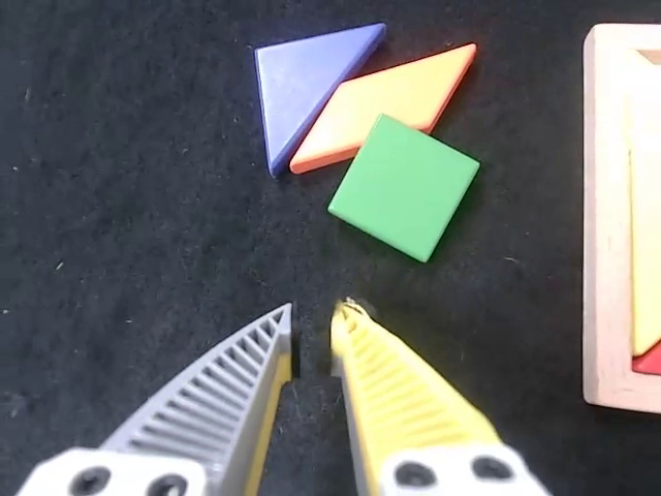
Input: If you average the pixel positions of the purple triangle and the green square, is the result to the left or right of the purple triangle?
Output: Right
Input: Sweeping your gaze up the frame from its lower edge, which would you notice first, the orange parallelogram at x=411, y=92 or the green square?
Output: The green square
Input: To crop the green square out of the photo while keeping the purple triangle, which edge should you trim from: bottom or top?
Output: Bottom
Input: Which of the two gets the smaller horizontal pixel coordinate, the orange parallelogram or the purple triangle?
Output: The purple triangle
